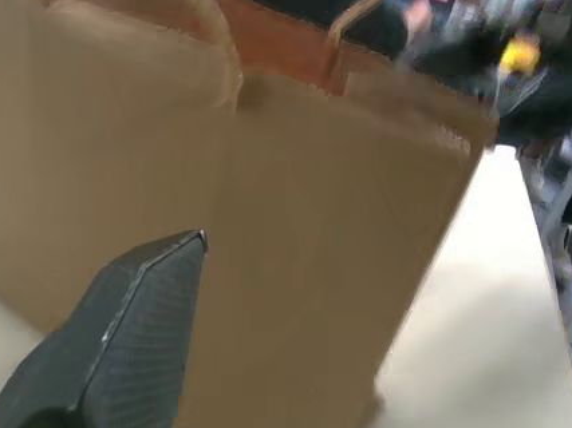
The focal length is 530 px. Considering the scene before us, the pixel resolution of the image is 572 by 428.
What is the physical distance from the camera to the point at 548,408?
0.960ft

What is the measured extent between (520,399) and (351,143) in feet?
0.766

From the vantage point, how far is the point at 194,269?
9.7 centimetres

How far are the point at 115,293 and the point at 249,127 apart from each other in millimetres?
87

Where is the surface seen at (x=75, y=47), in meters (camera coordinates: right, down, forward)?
(-0.066, -0.053, 0.171)

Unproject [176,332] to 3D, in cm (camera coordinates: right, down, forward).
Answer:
(-1.7, 1.8, 8.4)

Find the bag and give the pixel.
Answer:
(236, 230)

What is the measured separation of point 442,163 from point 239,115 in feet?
0.189

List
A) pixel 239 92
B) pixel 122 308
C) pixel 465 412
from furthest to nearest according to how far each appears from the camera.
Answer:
pixel 465 412 > pixel 239 92 > pixel 122 308

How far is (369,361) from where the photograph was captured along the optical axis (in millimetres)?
162

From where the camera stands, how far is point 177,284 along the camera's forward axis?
8.5cm

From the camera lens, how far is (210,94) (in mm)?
143

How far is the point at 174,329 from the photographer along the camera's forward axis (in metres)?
0.083

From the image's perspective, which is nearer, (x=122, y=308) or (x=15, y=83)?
(x=122, y=308)

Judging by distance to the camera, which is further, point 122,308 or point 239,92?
point 239,92

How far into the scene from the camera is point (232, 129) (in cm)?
15.2

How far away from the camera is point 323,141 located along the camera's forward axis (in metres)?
0.141

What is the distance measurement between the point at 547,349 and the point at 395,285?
0.806ft
